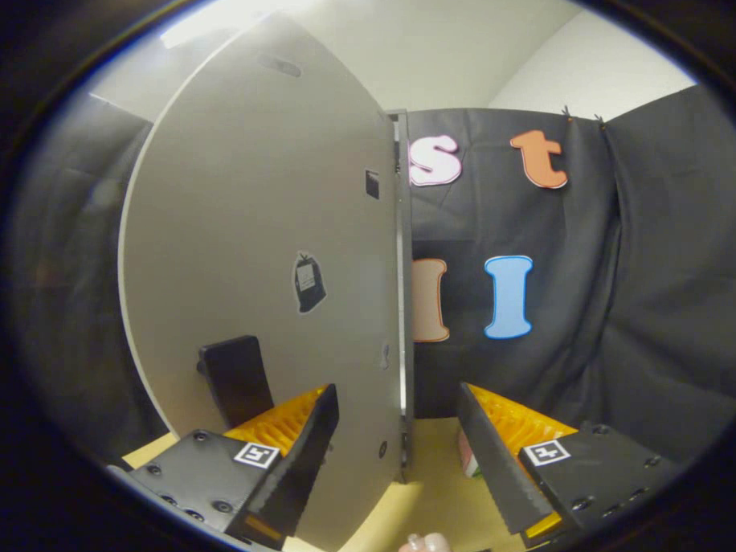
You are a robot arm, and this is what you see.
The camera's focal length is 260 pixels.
Which has the larger distance to the camera, the point at 568,319 or the point at 454,463? Answer: point at 568,319
Please tell me the depth of the point at 585,367 as seen from the camera. (in cm) Answer: 66.5
distance camera the point at 465,263
(in cm) Answer: 78.0
How far is the point at 493,184 from me, looking through this camera? (in cm) Answer: 73.8
Depth of the point at 467,284 from the viewer? (in cm) Answer: 78.1
How far does the camera sit from the point at 422,406? (in cm) Answer: 84.2
What distance separates the point at 585,367 from the point at 467,284? (in cm) Answer: 60.7
How far is the point at 422,406 to the point at 493,184? (in cm) Answer: 93.2
